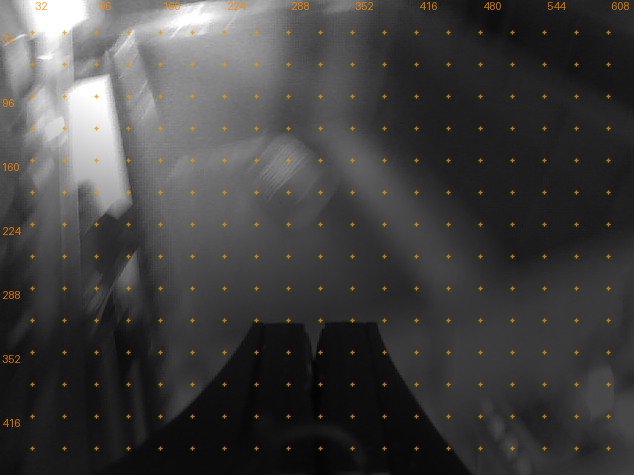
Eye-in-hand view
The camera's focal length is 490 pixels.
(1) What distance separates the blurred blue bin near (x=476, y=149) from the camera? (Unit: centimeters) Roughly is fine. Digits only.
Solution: 47
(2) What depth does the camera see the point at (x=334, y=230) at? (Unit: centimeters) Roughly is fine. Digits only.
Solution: 48
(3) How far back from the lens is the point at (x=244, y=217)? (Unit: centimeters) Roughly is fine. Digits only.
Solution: 49
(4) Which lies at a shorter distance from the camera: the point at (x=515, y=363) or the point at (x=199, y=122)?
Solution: point at (x=515, y=363)
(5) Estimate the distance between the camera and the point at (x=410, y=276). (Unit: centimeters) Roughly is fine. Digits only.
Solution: 44
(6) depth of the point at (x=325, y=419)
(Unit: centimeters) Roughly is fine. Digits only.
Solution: 8
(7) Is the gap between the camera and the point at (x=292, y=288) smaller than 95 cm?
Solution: yes
